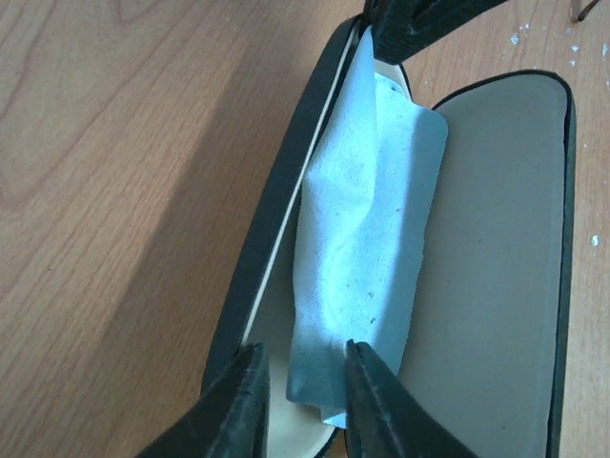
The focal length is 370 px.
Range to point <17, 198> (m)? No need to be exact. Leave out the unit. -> 0.13
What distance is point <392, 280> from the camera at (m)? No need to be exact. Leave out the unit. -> 0.13
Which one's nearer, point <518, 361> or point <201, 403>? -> point <201, 403>
